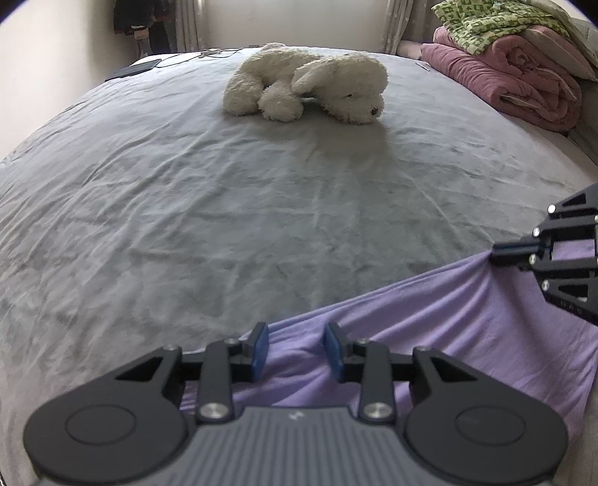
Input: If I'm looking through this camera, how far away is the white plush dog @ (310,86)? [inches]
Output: ~14 in
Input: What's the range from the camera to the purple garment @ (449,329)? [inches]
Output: ~7 in
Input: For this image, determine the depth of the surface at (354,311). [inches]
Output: ~7 in
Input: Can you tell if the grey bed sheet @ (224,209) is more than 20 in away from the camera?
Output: No
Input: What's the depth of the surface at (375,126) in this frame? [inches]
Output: ~15 in
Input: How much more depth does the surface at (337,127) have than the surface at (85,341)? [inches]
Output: ~9 in
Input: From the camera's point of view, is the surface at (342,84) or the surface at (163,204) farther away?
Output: The surface at (342,84)
